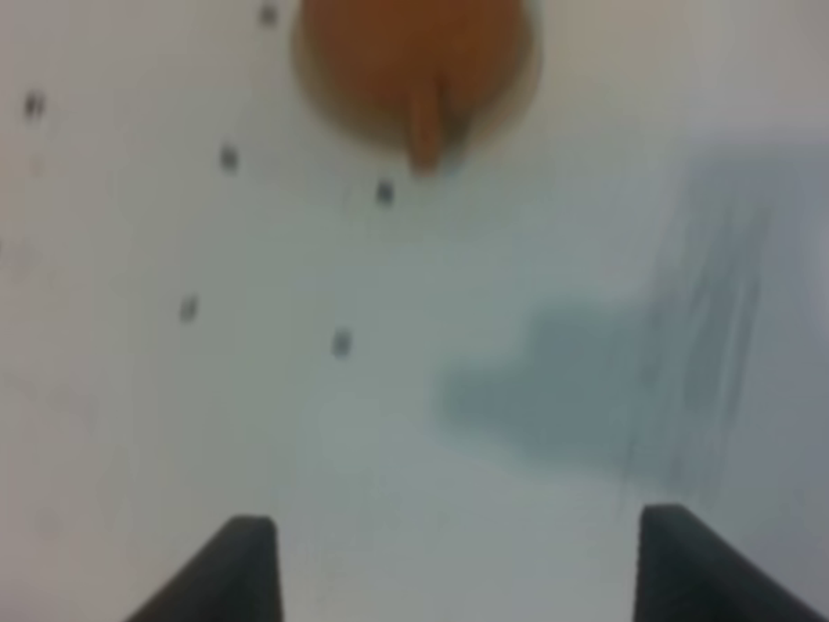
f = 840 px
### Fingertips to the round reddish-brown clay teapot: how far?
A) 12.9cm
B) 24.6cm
B

